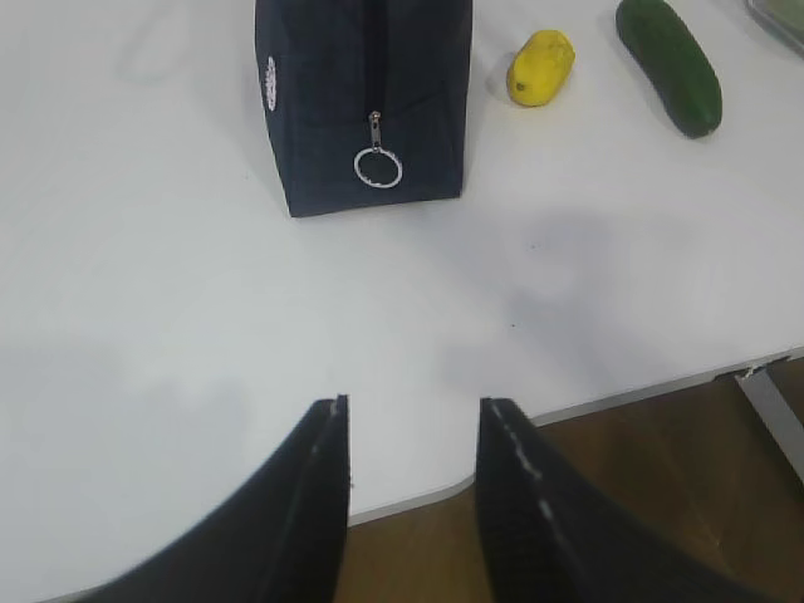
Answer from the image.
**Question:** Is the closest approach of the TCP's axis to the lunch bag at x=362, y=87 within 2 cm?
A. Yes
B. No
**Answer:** B. No

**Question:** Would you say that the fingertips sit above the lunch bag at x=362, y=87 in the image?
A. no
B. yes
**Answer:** A. no

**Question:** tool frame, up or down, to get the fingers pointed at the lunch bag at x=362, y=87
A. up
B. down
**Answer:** A. up

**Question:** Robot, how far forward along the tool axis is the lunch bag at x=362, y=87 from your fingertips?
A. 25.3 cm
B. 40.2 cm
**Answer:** A. 25.3 cm

